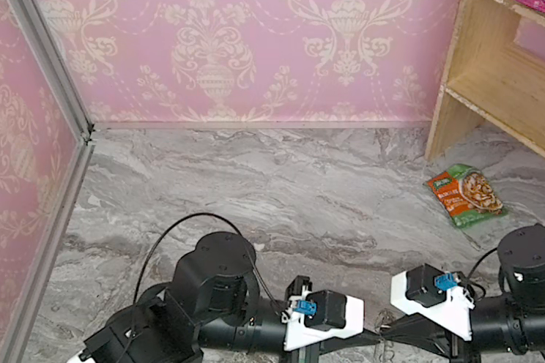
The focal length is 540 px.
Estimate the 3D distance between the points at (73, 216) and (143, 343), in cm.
69.5
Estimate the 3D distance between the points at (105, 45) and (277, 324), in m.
0.811
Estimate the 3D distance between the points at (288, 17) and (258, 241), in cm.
44.0
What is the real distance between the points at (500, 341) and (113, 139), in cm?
96.9
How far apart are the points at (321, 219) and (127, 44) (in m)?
0.533
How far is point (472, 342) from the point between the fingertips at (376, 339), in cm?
10.3
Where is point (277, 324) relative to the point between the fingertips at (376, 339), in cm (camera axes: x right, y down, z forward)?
-10.3, -3.0, -5.0
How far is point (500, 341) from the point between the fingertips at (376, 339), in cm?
13.0
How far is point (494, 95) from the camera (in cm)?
99.0
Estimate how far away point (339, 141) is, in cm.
120.9
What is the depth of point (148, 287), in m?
0.525
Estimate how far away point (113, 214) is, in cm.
108.1
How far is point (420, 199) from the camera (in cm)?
110.1
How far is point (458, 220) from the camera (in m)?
1.049
